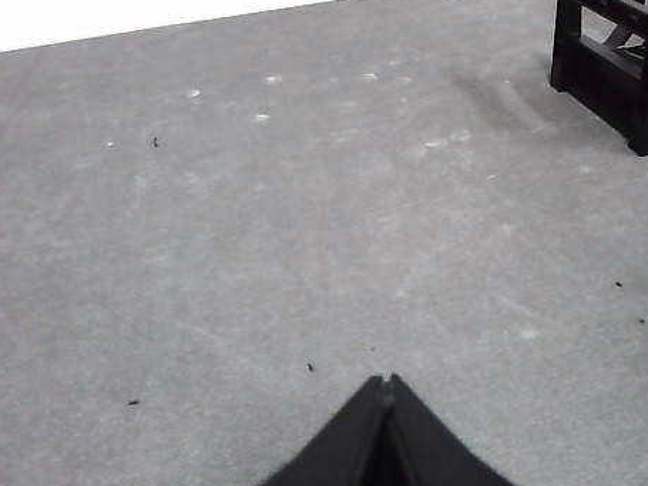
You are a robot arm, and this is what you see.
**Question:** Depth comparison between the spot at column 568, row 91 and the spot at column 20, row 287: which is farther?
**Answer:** Of the spot at column 568, row 91 and the spot at column 20, row 287, the camera is farther from the spot at column 568, row 91.

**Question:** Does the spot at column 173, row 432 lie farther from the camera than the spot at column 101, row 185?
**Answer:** No.

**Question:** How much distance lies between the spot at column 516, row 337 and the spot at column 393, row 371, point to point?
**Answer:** The straight-line distance between the spot at column 516, row 337 and the spot at column 393, row 371 is 2 inches.

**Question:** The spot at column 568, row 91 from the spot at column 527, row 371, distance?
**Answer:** The real-world distance between the spot at column 568, row 91 and the spot at column 527, row 371 is approximately 11 inches.

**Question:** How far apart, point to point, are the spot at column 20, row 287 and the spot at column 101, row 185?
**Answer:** Measured point to point, the spot at column 20, row 287 and the spot at column 101, row 185 are 4 inches apart.

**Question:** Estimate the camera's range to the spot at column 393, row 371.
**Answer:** The range from the camera to the spot at column 393, row 371 is 10 inches.

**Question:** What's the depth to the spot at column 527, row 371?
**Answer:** The distance between the lens and the spot at column 527, row 371 is 10 inches.

